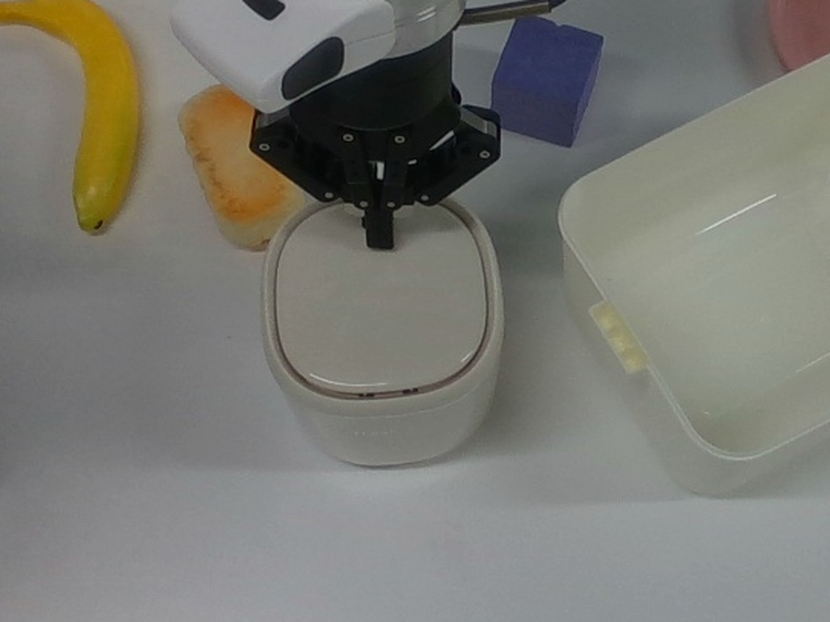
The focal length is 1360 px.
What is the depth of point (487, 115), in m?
0.699
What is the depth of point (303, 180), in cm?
70.4
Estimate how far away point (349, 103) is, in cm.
62.3
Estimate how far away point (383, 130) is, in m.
0.637
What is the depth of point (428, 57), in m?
0.614
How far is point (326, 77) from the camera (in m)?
0.574
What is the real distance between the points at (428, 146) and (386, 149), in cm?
2.1
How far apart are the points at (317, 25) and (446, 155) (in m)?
0.164
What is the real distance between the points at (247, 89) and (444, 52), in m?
0.107
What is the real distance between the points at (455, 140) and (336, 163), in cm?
7.2
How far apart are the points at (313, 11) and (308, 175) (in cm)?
15.9
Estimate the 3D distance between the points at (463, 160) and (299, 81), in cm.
14.6
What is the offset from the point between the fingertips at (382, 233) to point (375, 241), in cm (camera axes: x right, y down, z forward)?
-0.2, 0.4, -1.3
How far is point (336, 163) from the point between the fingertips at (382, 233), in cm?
5.9
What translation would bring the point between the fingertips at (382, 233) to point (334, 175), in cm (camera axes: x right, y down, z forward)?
-2.0, -3.1, -4.7
